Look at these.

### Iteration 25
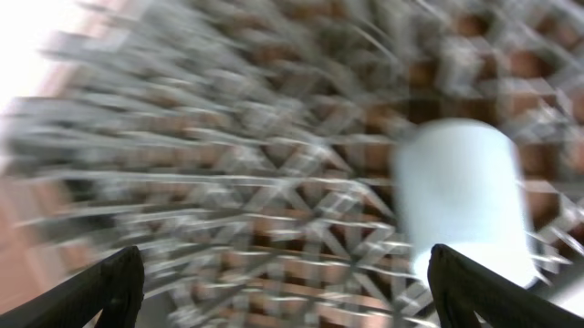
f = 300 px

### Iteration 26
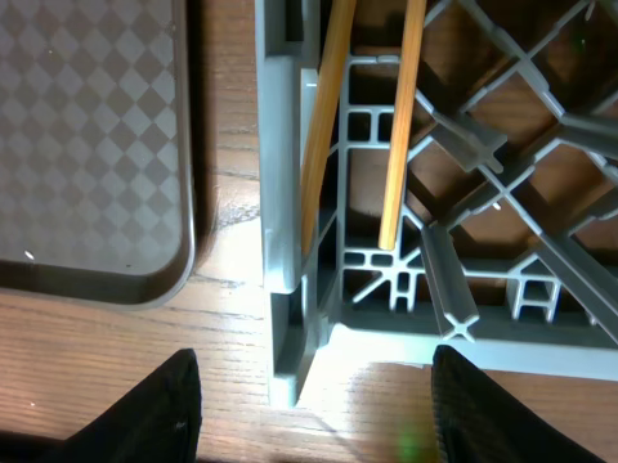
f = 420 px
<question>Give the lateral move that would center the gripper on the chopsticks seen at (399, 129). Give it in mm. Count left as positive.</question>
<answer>-34</answer>
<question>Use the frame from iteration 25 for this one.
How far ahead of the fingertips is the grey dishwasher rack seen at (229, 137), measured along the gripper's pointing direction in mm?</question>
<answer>235</answer>
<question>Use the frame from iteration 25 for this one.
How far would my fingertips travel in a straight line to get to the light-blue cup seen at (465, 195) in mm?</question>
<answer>135</answer>
